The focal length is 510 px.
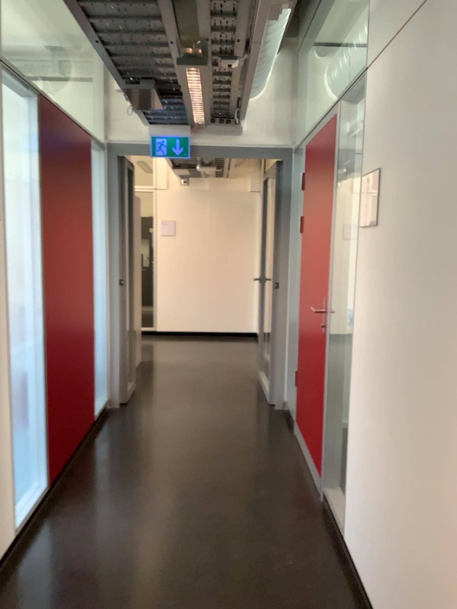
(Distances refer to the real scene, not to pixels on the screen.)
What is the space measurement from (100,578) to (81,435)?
1447 millimetres

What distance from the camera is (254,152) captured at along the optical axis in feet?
13.6

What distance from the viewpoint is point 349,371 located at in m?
2.31

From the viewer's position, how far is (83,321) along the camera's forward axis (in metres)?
3.51

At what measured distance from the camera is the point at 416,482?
58.6 inches

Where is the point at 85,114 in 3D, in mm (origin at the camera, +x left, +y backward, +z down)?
(1125, -4008, -1476)

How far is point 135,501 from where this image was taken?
9.14 ft

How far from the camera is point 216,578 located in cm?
218

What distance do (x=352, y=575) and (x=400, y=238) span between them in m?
1.43

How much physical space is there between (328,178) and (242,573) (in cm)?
212

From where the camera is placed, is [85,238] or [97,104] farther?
[97,104]

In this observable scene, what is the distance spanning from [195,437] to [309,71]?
2980 mm

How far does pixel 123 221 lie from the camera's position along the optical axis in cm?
447

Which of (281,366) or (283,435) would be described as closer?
(283,435)

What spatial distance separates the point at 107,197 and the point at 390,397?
300cm

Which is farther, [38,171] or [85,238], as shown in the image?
[85,238]

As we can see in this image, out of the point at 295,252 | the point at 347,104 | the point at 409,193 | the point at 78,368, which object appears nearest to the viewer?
the point at 409,193

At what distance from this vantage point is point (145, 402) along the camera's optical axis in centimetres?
448

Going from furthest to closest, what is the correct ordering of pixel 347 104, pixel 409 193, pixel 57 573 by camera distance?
pixel 347 104 > pixel 57 573 > pixel 409 193

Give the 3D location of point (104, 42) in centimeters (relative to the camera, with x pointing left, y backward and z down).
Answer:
(57, -236, -120)

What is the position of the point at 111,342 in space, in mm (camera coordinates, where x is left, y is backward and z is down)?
(967, -4211, 328)

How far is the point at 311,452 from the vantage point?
3.16 meters

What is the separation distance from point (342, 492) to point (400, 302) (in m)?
1.08
